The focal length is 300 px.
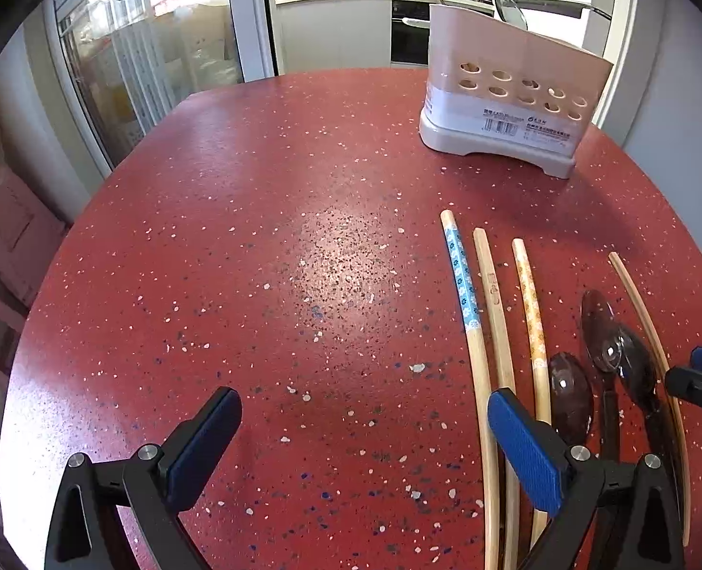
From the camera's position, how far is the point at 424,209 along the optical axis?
174mm

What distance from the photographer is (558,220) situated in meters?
0.169

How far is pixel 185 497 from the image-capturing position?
54 millimetres

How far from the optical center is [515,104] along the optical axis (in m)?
0.168

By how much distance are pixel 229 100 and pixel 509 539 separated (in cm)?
52.9

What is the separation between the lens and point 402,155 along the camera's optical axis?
21.3cm

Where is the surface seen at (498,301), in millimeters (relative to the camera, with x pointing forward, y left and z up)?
(129, -70, -7)

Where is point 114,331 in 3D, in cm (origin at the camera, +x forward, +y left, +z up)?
(13.6, 14.4, -2.5)

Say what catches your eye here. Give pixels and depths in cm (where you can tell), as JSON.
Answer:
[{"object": "red speckled table", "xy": [289, 263], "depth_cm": 15.4}, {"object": "ladle", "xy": [510, 5]}, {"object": "oven", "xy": [408, 33]}]

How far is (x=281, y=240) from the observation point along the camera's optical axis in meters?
0.164

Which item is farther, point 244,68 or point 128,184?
point 244,68

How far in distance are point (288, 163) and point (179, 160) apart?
13.6 cm

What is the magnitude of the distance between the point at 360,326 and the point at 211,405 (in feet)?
0.235

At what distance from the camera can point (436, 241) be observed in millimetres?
158

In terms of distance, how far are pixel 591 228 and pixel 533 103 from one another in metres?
0.104

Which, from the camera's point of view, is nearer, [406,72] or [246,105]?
[246,105]

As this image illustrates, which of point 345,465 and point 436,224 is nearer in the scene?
point 345,465

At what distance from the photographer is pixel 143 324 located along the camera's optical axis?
13.7 cm
